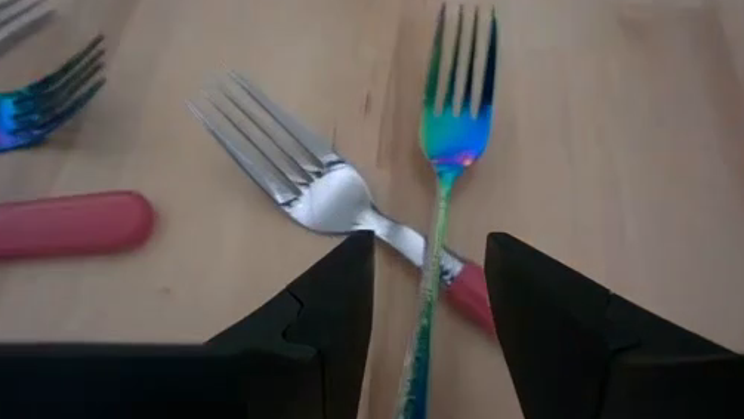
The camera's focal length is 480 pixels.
### Is the red handle located at column 82, row 224 within 2 inches of the gripper's line of approach?
Nope.

### sideways move needed to align with the blue fork located at column 2, row 120? Spell it out.
Six inches to the left.

